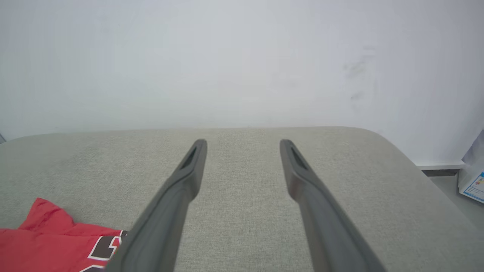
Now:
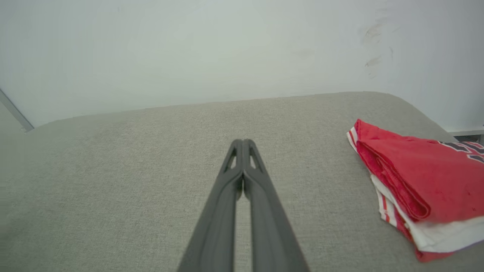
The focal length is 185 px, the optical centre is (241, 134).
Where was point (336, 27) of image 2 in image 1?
[322, 62]
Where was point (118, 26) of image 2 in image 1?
[101, 43]
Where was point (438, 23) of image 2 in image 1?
[420, 64]
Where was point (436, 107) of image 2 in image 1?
[417, 142]
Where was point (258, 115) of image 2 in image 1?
[239, 149]
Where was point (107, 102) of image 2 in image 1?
[85, 118]
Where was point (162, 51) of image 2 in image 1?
[146, 72]
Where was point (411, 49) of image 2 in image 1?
[394, 86]
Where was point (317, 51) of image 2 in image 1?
[303, 83]
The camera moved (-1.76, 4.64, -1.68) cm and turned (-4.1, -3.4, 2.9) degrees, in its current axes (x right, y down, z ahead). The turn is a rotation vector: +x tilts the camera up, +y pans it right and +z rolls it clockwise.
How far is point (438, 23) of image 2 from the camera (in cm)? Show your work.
Same point in image 1: (420, 64)
Lens distortion: too large to triangulate
Depth by eye ≈ 48.1 cm
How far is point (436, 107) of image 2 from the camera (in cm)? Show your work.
Same point in image 1: (417, 142)
Lens distortion: too large to triangulate
Depth by eye ≈ 62.0 cm
